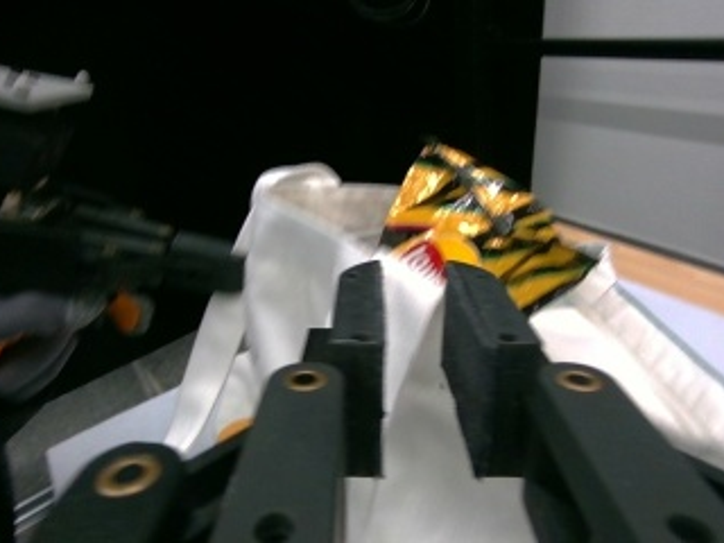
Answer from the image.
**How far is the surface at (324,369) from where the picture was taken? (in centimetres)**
7.2 centimetres

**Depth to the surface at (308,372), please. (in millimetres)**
72 millimetres

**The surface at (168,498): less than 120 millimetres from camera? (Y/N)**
Y

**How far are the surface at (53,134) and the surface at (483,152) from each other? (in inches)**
56.2 inches

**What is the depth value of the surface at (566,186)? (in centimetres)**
163.9 centimetres

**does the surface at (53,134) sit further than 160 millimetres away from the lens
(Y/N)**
Y

